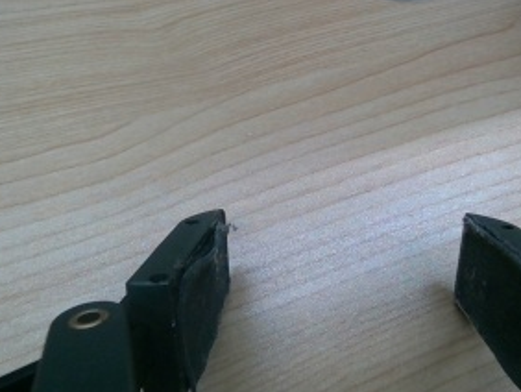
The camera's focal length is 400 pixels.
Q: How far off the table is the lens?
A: It's 102 millimetres up.
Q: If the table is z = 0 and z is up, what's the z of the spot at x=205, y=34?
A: Its height is 0 millimetres.
